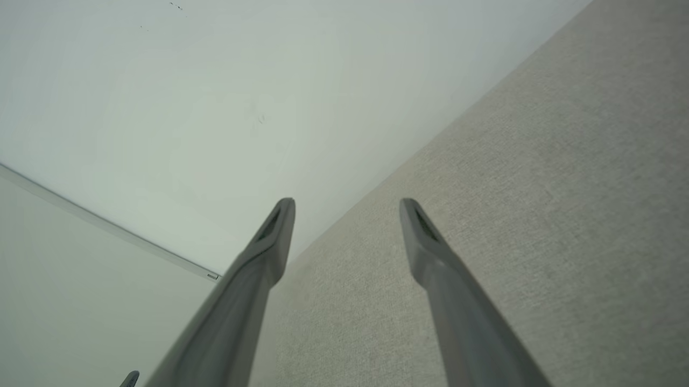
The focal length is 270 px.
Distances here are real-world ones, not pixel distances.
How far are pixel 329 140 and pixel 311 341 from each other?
1.401 ft

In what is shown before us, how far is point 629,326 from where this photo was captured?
12.6 centimetres

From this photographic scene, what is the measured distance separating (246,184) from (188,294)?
48.8 cm

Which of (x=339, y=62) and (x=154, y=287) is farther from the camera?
(x=154, y=287)

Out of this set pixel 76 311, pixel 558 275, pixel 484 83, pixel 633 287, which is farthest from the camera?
pixel 76 311

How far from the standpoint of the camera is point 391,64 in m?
0.518

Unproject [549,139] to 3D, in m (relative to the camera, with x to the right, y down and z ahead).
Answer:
(0.183, -0.046, 0.229)

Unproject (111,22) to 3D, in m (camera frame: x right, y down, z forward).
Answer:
(-0.498, -0.361, 0.529)

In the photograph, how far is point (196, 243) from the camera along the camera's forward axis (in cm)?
89.7

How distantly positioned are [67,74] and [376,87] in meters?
0.754

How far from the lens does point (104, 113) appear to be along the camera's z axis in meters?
0.654

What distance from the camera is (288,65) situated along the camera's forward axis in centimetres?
54.3

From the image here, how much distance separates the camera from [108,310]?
2.410 ft

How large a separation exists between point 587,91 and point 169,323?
108.7 centimetres

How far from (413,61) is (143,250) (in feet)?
3.379

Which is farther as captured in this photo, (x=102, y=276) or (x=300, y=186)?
(x=102, y=276)

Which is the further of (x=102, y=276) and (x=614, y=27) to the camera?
(x=102, y=276)

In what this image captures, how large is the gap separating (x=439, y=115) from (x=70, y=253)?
44.37 inches

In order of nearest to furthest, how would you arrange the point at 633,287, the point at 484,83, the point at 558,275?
1. the point at 633,287
2. the point at 558,275
3. the point at 484,83

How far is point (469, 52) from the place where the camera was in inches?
19.27

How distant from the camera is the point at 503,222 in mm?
217

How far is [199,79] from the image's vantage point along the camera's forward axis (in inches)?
22.84

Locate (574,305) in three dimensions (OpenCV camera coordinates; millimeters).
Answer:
(137, 68, 149)
